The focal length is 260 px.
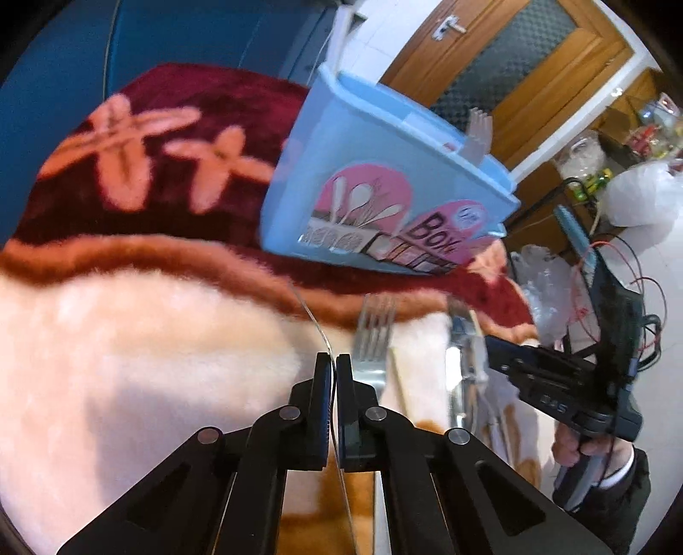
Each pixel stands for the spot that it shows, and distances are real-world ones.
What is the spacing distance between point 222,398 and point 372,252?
0.127 meters

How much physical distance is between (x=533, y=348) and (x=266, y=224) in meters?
0.259

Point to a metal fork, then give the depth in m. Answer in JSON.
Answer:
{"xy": [372, 337], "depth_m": 0.163}

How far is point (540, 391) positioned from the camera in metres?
0.128

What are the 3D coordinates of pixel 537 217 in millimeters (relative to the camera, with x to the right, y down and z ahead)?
(651, -241, 643)

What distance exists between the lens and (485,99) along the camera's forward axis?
2.917 feet

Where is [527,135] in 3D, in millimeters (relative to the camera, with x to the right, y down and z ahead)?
(1012, -828, 925)

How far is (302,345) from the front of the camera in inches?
5.61

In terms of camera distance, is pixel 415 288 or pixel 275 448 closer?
pixel 275 448

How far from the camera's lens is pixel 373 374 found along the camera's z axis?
0.154 meters

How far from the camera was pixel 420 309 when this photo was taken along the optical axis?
200 mm

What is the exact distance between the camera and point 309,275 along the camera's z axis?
16.7 cm

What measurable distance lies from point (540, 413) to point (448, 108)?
136.8 centimetres

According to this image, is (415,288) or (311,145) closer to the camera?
(311,145)

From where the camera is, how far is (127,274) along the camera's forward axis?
0.109m

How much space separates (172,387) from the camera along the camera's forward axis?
0.101 m

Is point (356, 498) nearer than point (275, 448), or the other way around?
point (275, 448)

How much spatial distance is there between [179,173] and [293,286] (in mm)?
120
